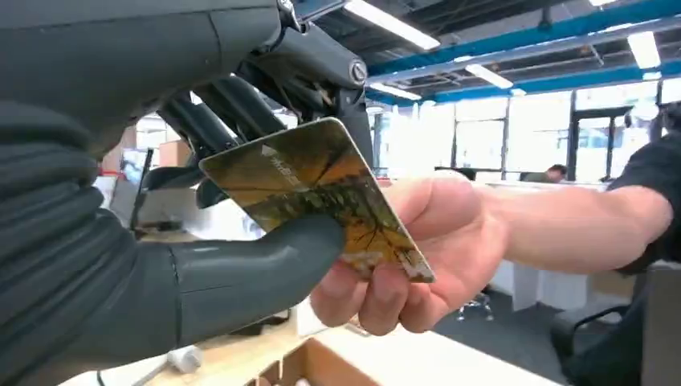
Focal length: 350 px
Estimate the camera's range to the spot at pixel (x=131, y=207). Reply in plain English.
1.32m from the camera.

